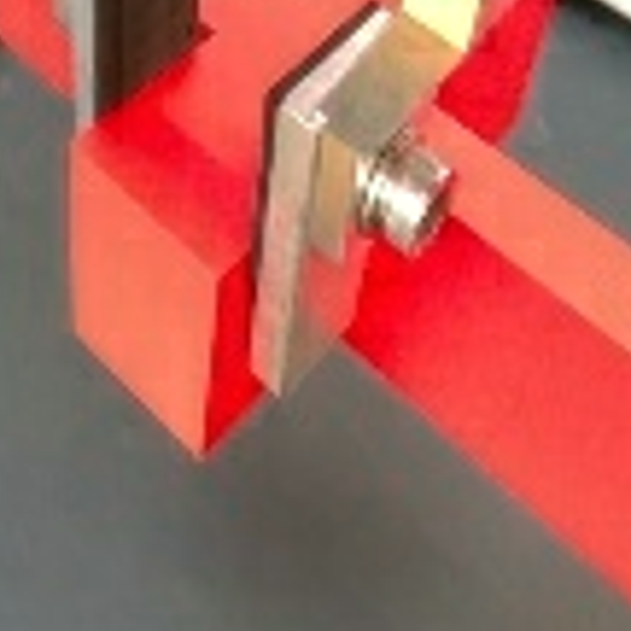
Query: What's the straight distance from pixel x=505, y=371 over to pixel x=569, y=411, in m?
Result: 0.010 m.
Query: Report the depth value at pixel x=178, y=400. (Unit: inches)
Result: 5.6 in.
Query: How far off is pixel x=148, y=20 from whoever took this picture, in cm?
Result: 14.3 cm.
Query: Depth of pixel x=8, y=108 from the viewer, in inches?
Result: 12.6 in.
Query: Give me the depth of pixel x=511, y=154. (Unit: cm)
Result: 30.4 cm.
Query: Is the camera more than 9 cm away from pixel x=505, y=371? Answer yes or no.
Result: Yes.
